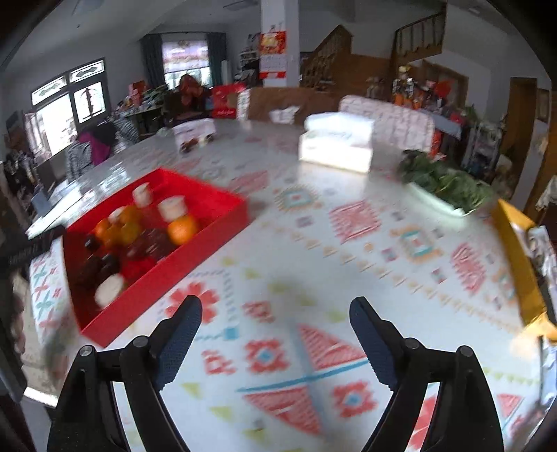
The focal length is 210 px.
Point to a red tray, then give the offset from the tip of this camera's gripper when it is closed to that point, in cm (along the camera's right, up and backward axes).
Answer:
(205, 240), offset (-7.3, 3.6, -8.4)

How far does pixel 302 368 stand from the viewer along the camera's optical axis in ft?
0.470

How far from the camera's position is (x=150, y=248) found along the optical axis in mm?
202

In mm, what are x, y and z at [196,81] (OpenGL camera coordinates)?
(-1311, 2659, -2659)

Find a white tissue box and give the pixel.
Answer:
(337,146)

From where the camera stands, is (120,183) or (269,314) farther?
(120,183)

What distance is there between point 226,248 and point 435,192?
36.4 cm

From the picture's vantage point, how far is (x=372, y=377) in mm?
131

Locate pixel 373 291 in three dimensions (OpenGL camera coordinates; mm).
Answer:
(97, -51, -192)

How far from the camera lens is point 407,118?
2.082 ft

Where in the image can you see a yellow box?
(519, 257)

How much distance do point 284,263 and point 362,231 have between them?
0.112m

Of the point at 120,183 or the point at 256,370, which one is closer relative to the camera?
the point at 256,370

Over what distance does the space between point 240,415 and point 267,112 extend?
41.17 inches

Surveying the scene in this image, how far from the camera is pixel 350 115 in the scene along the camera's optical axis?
1.166ft

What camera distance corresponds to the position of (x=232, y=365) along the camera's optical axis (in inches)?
5.73

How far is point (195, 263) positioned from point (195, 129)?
0.717m

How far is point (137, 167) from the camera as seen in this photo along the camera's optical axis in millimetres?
462

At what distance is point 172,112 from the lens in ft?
9.062

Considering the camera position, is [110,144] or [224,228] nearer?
[224,228]
